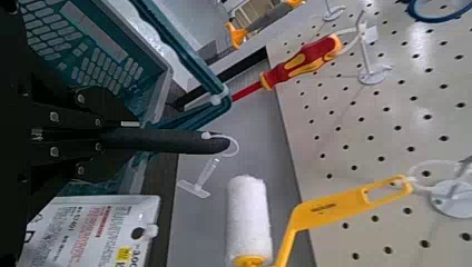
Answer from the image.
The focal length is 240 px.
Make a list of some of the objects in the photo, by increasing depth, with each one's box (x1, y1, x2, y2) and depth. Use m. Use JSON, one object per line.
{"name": "yellow paint roller", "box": [227, 176, 413, 267], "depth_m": 0.198}
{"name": "white plastic hook", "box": [407, 160, 472, 218], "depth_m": 0.208}
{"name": "clear plastic tag", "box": [364, 26, 378, 43], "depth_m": 0.268}
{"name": "orange handled tool", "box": [233, 34, 343, 101], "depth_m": 0.274}
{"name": "white pegboard", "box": [267, 0, 472, 267], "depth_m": 0.299}
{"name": "white plastic hook", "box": [356, 10, 393, 85], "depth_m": 0.313}
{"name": "teal plastic basket", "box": [19, 0, 171, 196], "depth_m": 0.333}

